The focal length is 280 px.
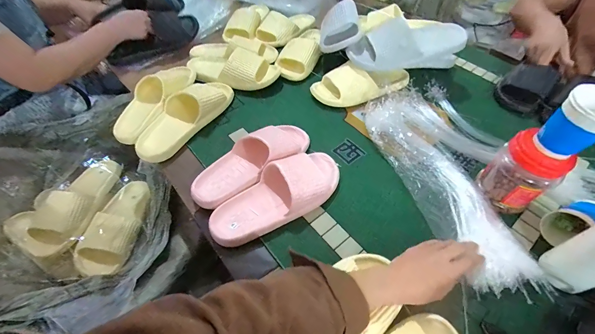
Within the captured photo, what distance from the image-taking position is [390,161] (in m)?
0.576

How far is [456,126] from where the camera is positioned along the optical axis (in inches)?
25.98

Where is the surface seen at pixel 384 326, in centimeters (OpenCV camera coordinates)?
(11.3, 20.6, 35.8)

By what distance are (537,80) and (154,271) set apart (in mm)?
1005

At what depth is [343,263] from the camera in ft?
1.411

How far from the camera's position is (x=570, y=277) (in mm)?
417

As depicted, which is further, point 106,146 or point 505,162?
point 106,146

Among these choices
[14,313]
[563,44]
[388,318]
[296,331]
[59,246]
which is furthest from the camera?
[563,44]

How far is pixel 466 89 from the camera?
74.0 cm

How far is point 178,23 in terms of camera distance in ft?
2.949

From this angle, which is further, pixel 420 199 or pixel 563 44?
pixel 563 44

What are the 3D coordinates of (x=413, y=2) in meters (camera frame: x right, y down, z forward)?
(0.432, -0.614, 1.032)

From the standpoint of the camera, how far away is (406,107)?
2.150ft

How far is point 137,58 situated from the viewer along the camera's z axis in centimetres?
80.4

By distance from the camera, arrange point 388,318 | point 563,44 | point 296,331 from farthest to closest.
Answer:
point 563,44, point 388,318, point 296,331

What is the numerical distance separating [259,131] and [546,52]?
29.81 inches

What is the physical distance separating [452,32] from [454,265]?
54.9 centimetres

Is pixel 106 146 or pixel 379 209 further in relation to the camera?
pixel 106 146

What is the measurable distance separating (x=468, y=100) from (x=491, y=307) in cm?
50.8

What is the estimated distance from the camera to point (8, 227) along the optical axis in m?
0.620

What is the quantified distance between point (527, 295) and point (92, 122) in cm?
104.7

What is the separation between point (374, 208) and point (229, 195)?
0.263 meters

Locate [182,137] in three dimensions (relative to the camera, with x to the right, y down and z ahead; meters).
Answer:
(-0.248, -0.063, 0.597)
